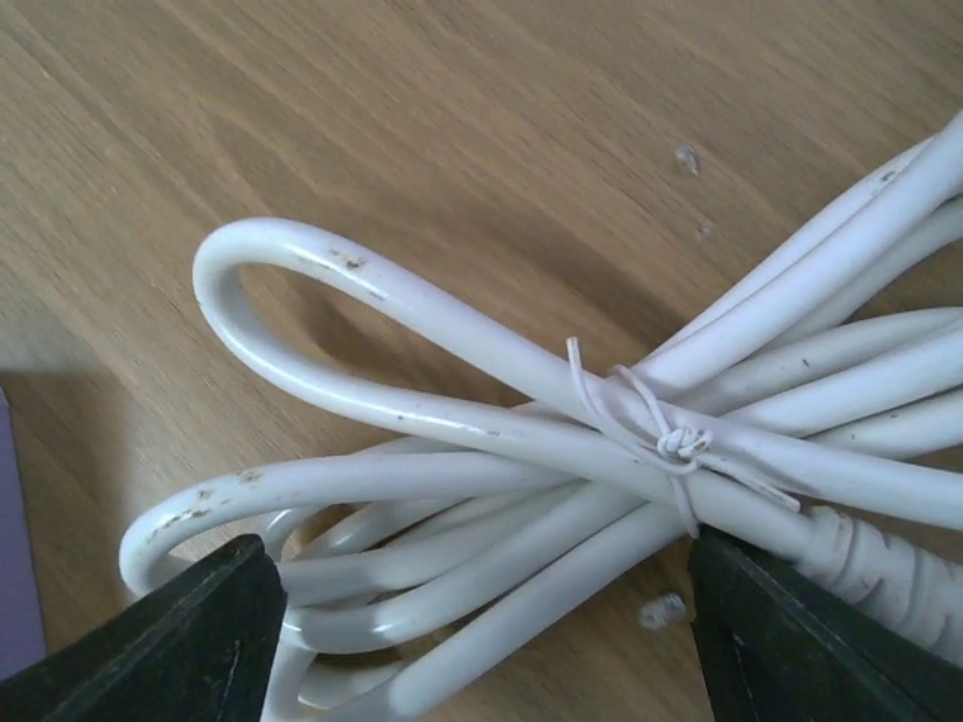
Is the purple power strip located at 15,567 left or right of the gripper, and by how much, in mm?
Around 97 mm to the left.
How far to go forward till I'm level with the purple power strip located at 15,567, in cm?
Close to 1.8 cm.
